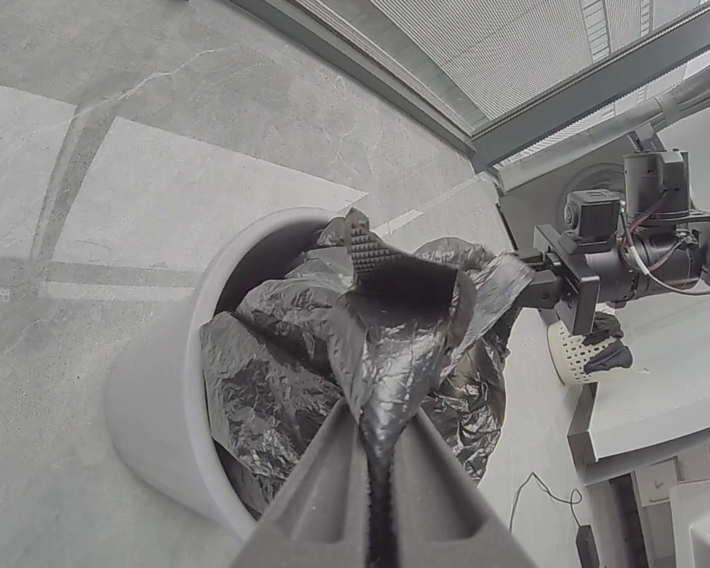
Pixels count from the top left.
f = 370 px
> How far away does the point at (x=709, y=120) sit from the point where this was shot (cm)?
About 119.0 cm.
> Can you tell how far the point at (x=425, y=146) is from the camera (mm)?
1183 mm.
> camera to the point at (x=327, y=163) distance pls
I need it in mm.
Its depth is about 707 mm.
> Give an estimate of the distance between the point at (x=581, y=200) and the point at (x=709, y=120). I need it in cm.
~191.9 cm
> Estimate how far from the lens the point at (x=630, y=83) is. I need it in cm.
Roughly 114.3 cm.
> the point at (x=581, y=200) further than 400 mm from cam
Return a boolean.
false
